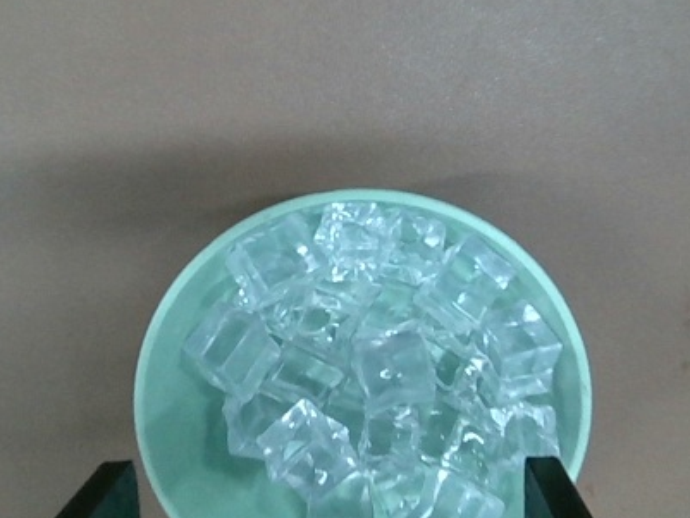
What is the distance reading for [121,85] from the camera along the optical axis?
0.227m

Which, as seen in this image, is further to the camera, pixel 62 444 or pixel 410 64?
pixel 62 444

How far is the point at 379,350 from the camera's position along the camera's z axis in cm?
20.9

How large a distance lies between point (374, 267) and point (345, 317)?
0.063 ft

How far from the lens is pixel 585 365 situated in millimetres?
184

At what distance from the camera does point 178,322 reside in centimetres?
20.5

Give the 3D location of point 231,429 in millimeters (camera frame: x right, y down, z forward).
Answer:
(-36, 54, 216)

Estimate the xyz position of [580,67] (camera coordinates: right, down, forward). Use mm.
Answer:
(80, -64, 218)

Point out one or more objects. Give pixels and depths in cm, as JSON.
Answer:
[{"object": "ice", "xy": [382, 374], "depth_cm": 21.0}]

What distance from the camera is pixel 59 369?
25.1cm

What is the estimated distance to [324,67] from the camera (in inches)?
8.75

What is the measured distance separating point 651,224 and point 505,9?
9.0 centimetres

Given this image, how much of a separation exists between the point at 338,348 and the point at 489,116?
93 mm

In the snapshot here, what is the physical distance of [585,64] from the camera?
21.8 centimetres

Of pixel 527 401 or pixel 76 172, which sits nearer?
pixel 527 401

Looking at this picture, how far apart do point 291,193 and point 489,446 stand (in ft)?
0.347

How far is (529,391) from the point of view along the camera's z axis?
19.8 cm

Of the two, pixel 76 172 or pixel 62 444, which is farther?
pixel 62 444
